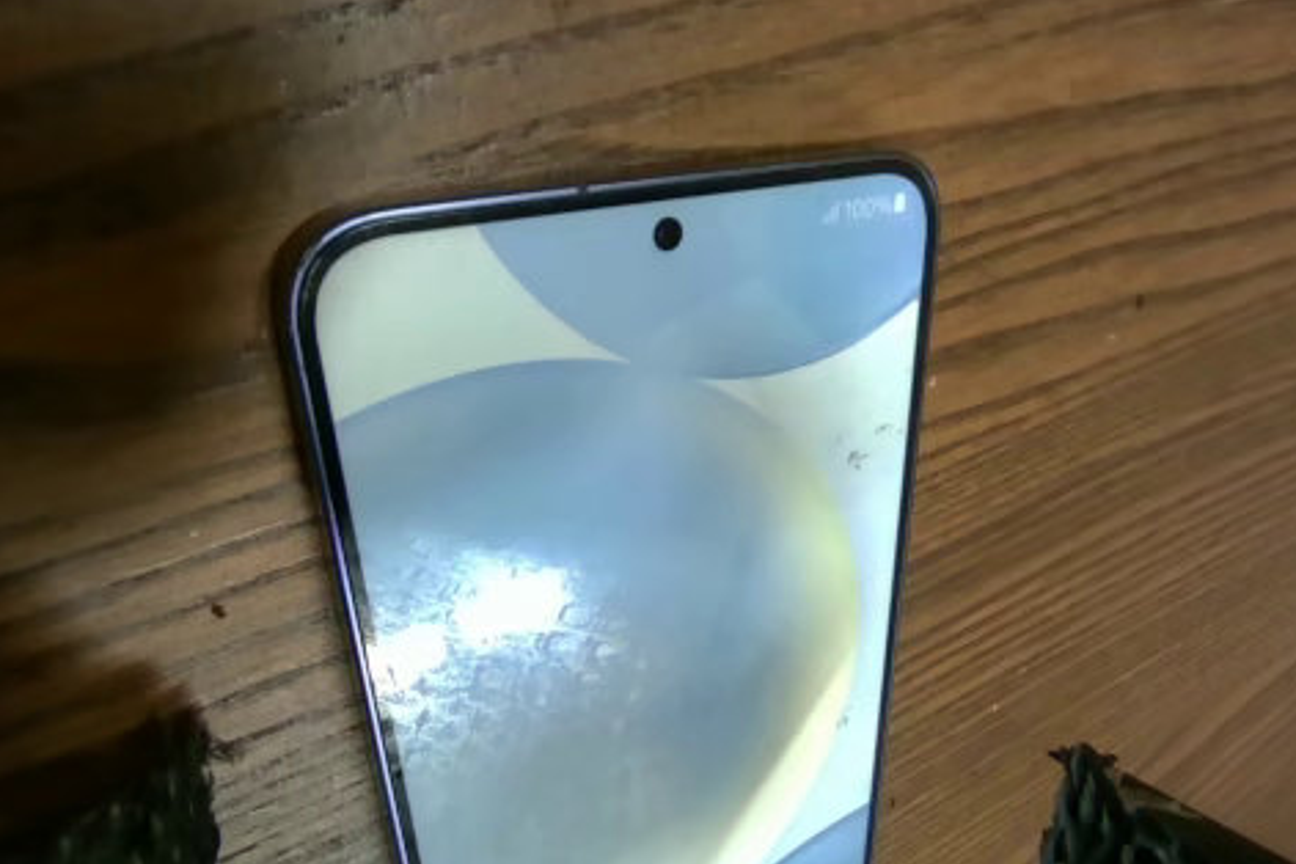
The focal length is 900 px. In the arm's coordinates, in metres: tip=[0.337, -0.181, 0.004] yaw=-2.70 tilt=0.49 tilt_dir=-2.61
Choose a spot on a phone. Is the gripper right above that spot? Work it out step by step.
Phone: at (609, 361)
Spot straight below the gripper: (559, 709)
Gap right in the image ≈ 0.007 m
Gap up in the image ≈ 0.043 m
Image right, in the arm's axes = (cos(yaw), sin(yaw)) = (cos(-2.70), sin(-2.70)) = (-0.904, -0.427)
Image up, in the arm's axes = (-sin(yaw), cos(yaw)) = (0.427, -0.904)
Move = gap right × image right + gap up × image up = 0.007 × (-0.904, -0.427) + 0.043 × (0.427, -0.904) = (0.012, -0.042) m
Target = tip + move = (0.337, -0.181) + (0.012, -0.042) = (0.349, -0.223) m
Length of the move = √(0.012² + (-0.042)²) = 0.044 m
Lined up (within 0.02 m)? 0.044 ≥ 0.02, so no
